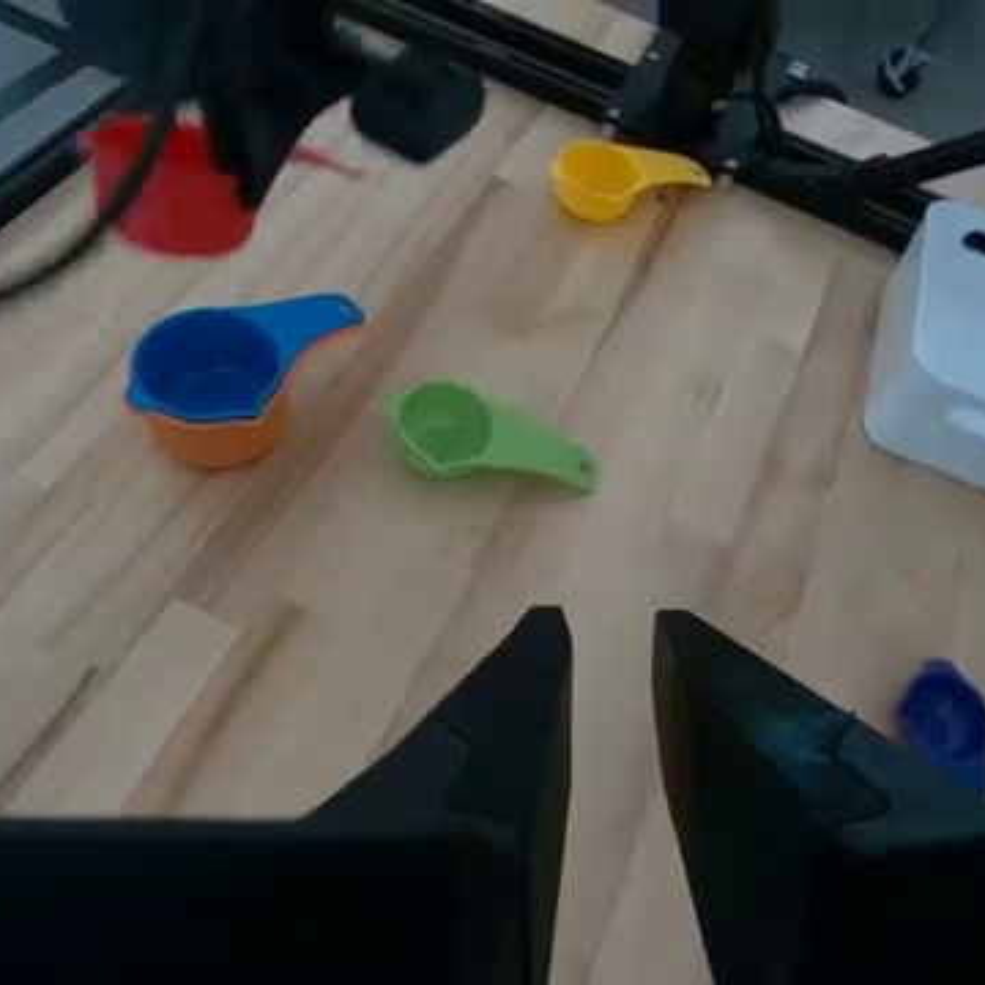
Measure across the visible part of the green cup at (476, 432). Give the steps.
Actual size ~ 11.2 cm
Edges: (393, 425), (573, 441)
Size in the image = sqrt((573 - 393)**2 + (441 - 425)**2) = 181 px
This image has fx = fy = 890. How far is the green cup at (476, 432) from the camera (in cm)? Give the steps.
Depth = focal length * actual size / size in the image = 890 * 11.2 / 181 = 55.1 cm
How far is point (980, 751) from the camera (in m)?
0.49
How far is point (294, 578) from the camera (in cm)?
49.1
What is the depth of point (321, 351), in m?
0.58
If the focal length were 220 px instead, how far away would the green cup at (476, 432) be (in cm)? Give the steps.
Depth = focal length * actual size / size in the image = 220 * 11.2 / 181 = 13.6 cm
